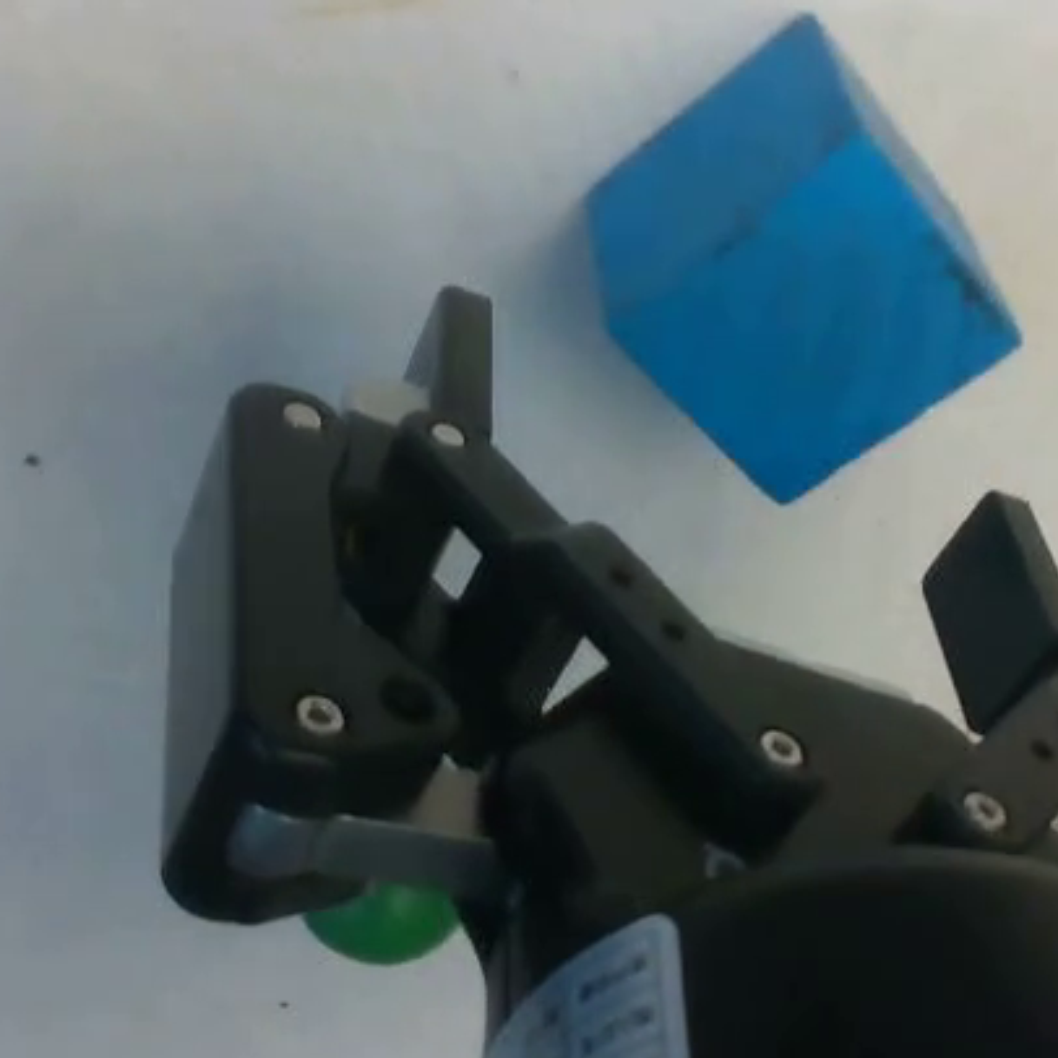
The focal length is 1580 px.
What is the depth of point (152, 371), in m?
0.310
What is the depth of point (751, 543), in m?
0.343
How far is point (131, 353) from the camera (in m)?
0.307
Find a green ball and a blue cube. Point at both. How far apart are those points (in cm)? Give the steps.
Green ball: pixel (384, 923), depth ≈ 35.8 cm
Blue cube: pixel (801, 261), depth ≈ 24.2 cm
Gap across the image ≈ 14.2 cm
Depth gap = 35.8 - 24.2 = 11.6 cm
Total distance = √(gap across the image² + depth gap²) = √(14.2² + 11.6²) = 18.3 cm
